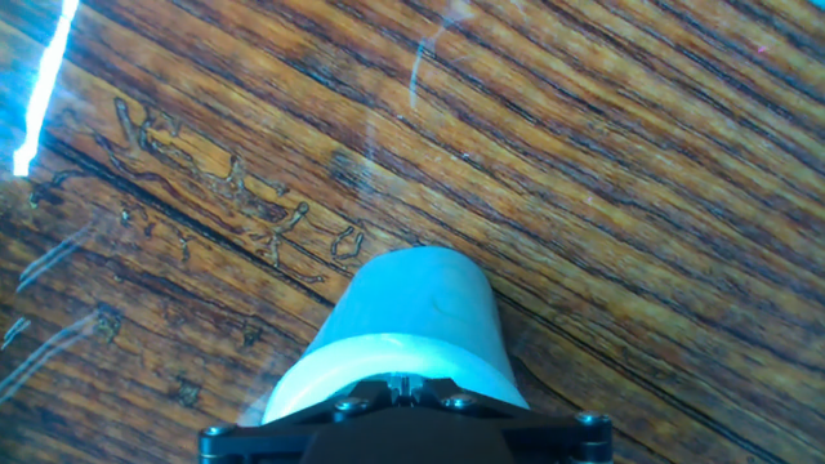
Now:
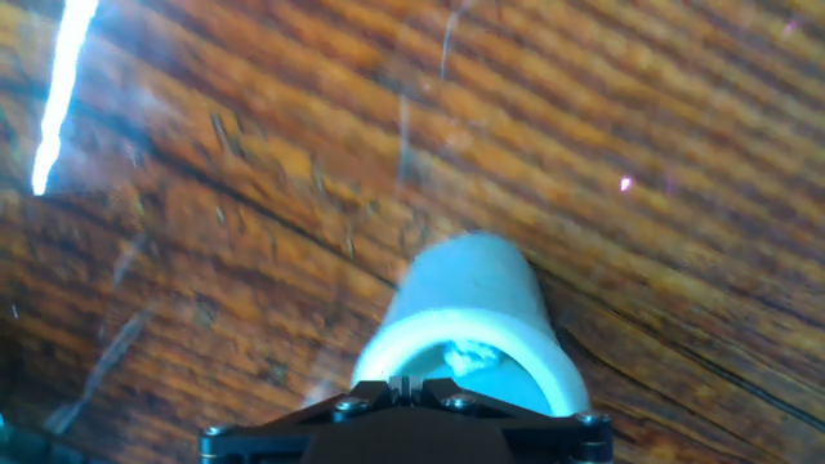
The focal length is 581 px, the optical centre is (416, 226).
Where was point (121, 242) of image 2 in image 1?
[12, 243]
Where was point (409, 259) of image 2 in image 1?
[342, 271]
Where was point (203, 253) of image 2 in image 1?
[103, 255]
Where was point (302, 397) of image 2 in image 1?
[217, 420]
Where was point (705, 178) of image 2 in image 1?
[673, 194]
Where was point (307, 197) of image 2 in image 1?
[225, 198]
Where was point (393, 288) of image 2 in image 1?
[326, 303]
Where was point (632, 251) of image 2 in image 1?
[590, 273]
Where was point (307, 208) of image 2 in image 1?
[225, 210]
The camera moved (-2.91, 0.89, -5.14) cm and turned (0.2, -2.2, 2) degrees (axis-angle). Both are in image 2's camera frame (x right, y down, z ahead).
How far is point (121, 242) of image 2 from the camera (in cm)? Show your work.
In image 1: (12, 243)
Lens distortion: small
Corrected for the turn = (12, 243) rotated by (-0.2, 2.2, -2) degrees = (45, 258)
Shift in x = 45 - 121 = -76 px
Pixels from centre = 45 - 416 = -371 px
Depth = (focal length × move right - pixels from centre × move ahead) / shift = (581 × (-2.91) - (-371) × (-5.14)) / (-76) = (-1690.71 - 1906.94) / (-76) = -3597.65 / (-76) = 47.3 cm
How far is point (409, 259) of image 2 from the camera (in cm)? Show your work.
In image 1: (342, 271)
Lens distortion: small
Corrected for the turn = (342, 271) rotated by (-0.2, 2.2, -2) degrees = (366, 275)
Shift in x = 366 - 409 = -43 px
Pixels from centre = 366 - 416 = -50 px
Depth = (focal length × move right - pixels from centre × move ahead) / shift = (581 × (-2.91) - (-50) × (-5.14)) / (-43) = (-1690.71 - 257) / (-43) = -1947.71 / (-43) = 45.3 cm
